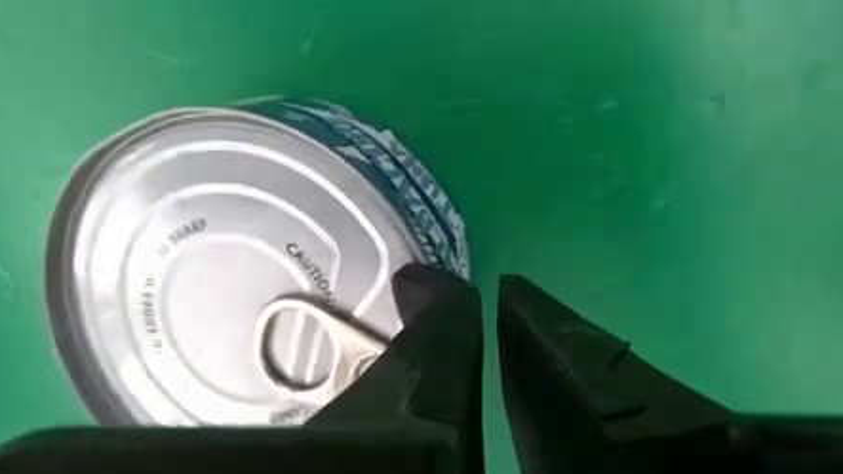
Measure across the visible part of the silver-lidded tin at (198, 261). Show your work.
Actual size ≈ 8.7 cm
Endpoints: (46, 261), (467, 261)
Size in pixels = 467 - 46 = 421 px
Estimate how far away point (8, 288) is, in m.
0.166
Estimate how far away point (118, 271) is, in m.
0.123
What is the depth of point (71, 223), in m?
0.123
